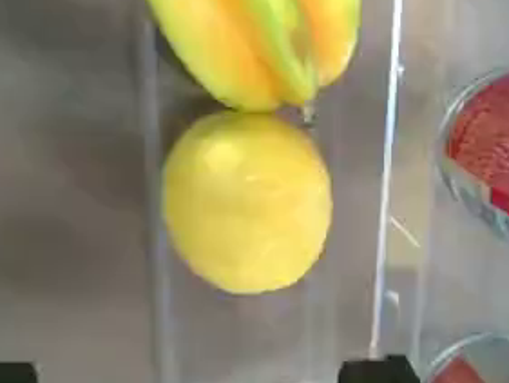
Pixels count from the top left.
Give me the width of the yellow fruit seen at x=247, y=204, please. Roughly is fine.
6 centimeters
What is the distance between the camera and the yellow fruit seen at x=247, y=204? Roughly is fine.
25 centimeters
